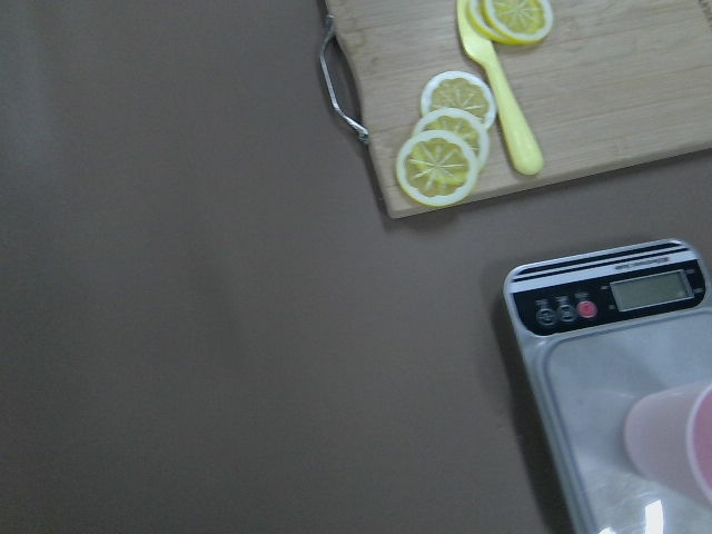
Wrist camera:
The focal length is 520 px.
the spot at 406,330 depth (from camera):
370 mm
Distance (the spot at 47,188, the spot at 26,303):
88 mm
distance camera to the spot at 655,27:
419 mm
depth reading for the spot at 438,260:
383 mm
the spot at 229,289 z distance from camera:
374 mm
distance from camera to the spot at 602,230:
392 mm
